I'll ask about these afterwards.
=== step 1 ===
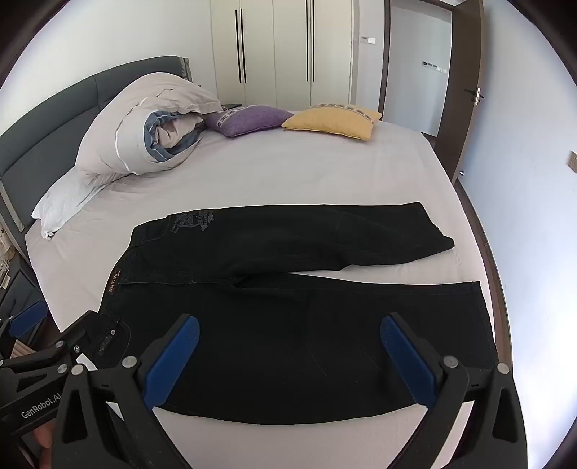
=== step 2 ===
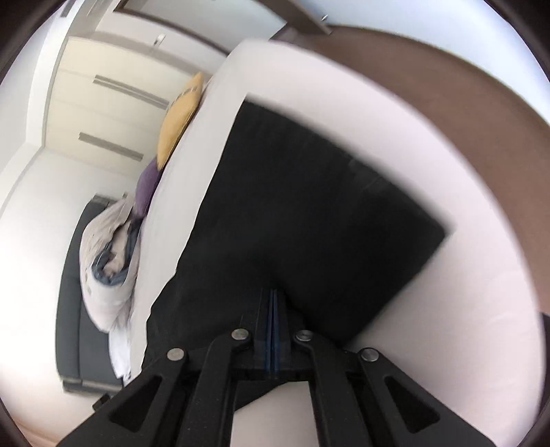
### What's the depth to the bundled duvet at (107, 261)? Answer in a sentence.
The camera sees the bundled duvet at (107, 261) at a depth of 0.823 m.

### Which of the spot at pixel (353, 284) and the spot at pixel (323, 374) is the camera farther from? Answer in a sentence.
Of the spot at pixel (353, 284) and the spot at pixel (323, 374), the more remote from the camera is the spot at pixel (353, 284).

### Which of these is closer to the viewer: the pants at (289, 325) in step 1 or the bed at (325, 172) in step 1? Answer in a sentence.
Of the pants at (289, 325) in step 1 and the bed at (325, 172) in step 1, the one in front from the camera's view is the pants.

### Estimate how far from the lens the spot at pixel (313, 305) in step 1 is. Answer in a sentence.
The distance between the lens and the spot at pixel (313, 305) in step 1 is 0.331 m.

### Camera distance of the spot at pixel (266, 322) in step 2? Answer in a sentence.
In camera coordinates, the spot at pixel (266, 322) in step 2 has a depth of 0.090 m.

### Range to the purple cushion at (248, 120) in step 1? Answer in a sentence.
The camera is separated from the purple cushion at (248, 120) in step 1 by 0.991 m.

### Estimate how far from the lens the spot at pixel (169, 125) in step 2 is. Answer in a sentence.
The distance from the camera to the spot at pixel (169, 125) in step 2 is 0.795 m.

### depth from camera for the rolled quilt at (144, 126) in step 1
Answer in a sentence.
Along the camera's viewing axis, the rolled quilt at (144, 126) in step 1 is 0.606 m out.

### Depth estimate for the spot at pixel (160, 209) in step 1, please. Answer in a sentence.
The spot at pixel (160, 209) in step 1 has a depth from the camera of 0.623 m.

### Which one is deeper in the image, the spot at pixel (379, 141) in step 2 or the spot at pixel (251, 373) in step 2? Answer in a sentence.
Of the pair the spot at pixel (251, 373) in step 2 and the spot at pixel (379, 141) in step 2, the one farther out is the spot at pixel (379, 141) in step 2.

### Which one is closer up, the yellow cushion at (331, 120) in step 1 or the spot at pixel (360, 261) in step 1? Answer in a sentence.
When the yellow cushion at (331, 120) in step 1 and the spot at pixel (360, 261) in step 1 are compared by distance to the camera, the closer is the spot at pixel (360, 261) in step 1.

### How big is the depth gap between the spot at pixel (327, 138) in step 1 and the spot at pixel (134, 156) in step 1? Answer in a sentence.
Measured from the camera, the spot at pixel (327, 138) in step 1 sits behind the spot at pixel (134, 156) in step 1 by 0.233 m.

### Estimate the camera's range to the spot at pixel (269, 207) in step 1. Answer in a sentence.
The spot at pixel (269, 207) in step 1 has a depth from the camera of 0.513 m.

